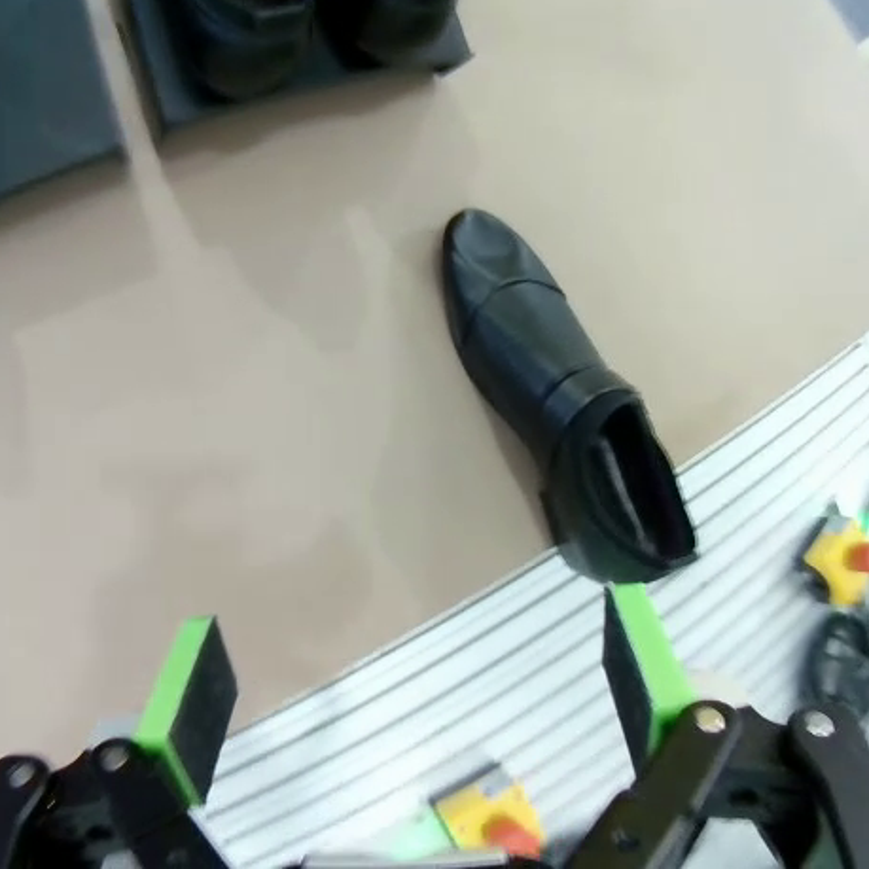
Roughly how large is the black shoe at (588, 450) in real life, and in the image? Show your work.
Physical size ≈ 26.8 cm
Endpoints: (464, 213), (655, 579)
Apparent size = √((655 - 464)² + (579 - 213)²) = 413 px
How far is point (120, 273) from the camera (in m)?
0.406
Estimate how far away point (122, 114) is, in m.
0.411
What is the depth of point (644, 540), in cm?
41.4
